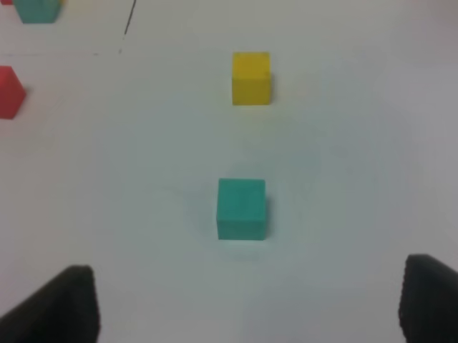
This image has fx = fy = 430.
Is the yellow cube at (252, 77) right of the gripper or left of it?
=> right
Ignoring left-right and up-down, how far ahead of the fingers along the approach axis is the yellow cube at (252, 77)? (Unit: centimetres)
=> 34.8 cm
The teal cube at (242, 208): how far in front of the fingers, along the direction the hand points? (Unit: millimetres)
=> 220 mm
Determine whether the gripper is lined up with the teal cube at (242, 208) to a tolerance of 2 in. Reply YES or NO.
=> NO
